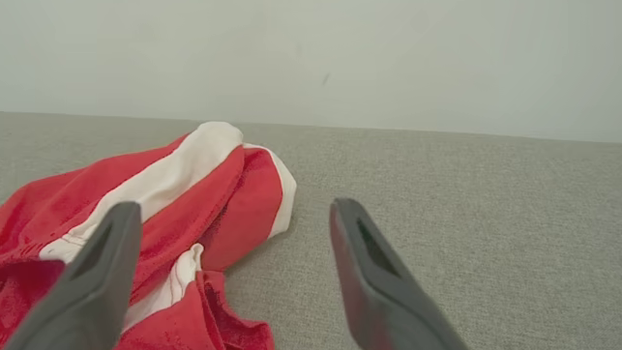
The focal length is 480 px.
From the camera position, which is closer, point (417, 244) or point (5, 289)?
point (5, 289)

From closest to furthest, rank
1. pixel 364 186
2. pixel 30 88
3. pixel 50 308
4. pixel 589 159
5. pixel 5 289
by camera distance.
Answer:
1. pixel 50 308
2. pixel 5 289
3. pixel 364 186
4. pixel 589 159
5. pixel 30 88

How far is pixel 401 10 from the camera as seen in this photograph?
558 millimetres

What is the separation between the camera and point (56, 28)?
640 millimetres

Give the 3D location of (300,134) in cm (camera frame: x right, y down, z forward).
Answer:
(-1.1, -3.7, 44.1)

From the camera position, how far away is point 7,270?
205 mm

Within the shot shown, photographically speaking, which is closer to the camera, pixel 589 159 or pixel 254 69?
pixel 589 159

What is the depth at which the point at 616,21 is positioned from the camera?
0.528 metres

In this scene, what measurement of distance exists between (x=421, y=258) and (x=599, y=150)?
0.229 metres

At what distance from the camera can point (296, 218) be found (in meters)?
0.307

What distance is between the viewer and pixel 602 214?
31.6 cm

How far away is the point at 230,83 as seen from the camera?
24.86 inches

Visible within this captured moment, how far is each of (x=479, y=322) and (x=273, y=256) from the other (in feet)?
0.367

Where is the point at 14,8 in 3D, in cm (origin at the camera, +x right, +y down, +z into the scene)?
(-42.2, -24.0, 63.6)

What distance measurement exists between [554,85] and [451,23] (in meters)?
0.135

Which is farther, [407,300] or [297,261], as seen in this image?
[297,261]

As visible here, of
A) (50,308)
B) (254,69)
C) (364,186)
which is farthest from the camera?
(254,69)

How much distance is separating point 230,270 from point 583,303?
0.181m

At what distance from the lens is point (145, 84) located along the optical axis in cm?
65.3

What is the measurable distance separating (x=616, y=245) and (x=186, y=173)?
0.248 meters

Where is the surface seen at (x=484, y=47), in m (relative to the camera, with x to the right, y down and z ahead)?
(0.191, -0.141, 0.561)

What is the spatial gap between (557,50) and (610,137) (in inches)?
4.82

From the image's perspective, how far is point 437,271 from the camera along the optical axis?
264 millimetres
